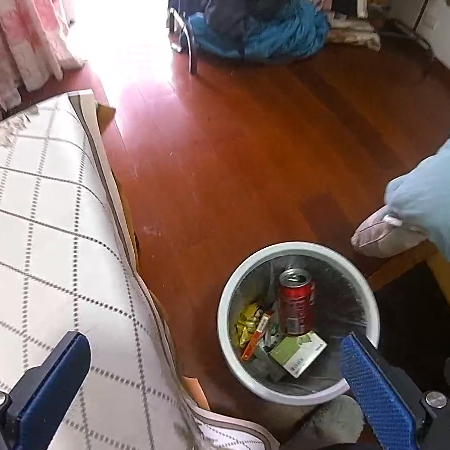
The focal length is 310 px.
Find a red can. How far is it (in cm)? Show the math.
Position in the image: (296, 285)
Edges: (278, 301), (313, 301)
Apparent span = 313 - 278 = 35 px
Real span ≈ 6.0 cm
Depth = focal length · real span / apparent span = 310 · 6.0 / 35 = 53.1 cm
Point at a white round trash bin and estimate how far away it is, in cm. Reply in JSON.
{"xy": [346, 307], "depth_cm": 48.9}
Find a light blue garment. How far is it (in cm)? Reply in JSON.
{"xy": [296, 35], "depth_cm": 98.4}
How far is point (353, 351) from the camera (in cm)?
10.2
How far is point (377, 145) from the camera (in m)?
0.950
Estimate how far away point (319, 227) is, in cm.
80.4
